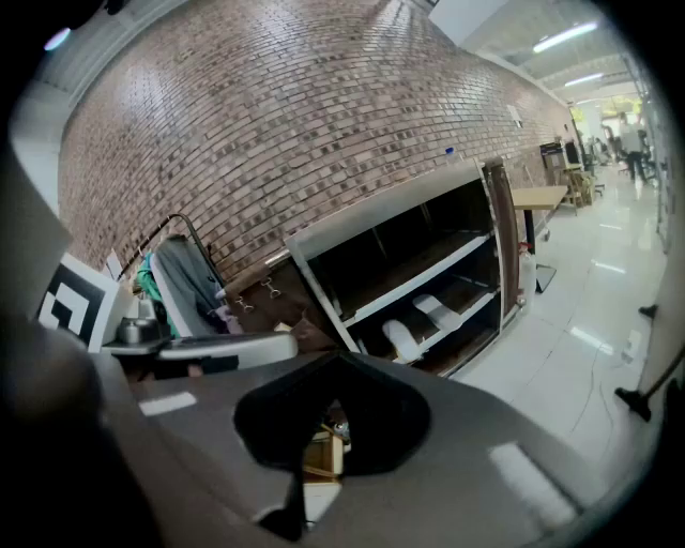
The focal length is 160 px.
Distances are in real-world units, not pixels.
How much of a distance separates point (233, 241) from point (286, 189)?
420 mm

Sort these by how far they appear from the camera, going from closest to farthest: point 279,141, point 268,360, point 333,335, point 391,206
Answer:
point 268,360 → point 391,206 → point 333,335 → point 279,141

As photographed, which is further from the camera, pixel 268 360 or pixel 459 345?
pixel 459 345

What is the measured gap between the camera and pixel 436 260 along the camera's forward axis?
0.568 m

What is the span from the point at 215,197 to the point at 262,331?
82.2 cm

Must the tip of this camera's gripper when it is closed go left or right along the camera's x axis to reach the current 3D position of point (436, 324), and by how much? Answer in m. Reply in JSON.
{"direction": "right", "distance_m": 0.435}

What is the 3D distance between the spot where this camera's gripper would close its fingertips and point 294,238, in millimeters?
354

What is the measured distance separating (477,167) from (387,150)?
1.908 feet

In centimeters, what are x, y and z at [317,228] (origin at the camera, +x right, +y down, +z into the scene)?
(-6.5, -11.7, 41.4)

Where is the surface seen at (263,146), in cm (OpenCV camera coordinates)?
(-44.0, -71.5, 72.3)

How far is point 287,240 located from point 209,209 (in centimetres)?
77.4

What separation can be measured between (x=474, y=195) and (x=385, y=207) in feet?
1.541

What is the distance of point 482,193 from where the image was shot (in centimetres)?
48.9

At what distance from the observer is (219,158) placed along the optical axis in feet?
2.258

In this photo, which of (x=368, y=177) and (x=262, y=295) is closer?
(x=262, y=295)

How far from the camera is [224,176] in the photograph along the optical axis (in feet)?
2.371

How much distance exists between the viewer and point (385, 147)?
83.3 centimetres

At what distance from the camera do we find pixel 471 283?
765mm

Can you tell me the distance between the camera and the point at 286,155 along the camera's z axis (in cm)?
76.2

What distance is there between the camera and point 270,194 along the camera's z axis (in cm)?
80.2

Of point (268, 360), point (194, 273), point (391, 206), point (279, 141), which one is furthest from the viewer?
point (279, 141)

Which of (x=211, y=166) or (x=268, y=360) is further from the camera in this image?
(x=211, y=166)

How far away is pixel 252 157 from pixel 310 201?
1.423ft

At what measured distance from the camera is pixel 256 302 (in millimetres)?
447

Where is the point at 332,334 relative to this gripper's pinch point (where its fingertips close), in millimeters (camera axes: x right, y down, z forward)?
(-24, 146, 397)

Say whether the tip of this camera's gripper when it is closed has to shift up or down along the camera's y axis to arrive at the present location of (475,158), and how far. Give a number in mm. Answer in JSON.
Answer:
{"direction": "up", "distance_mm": 488}

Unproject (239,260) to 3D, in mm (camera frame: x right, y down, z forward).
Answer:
(-603, -72, 857)
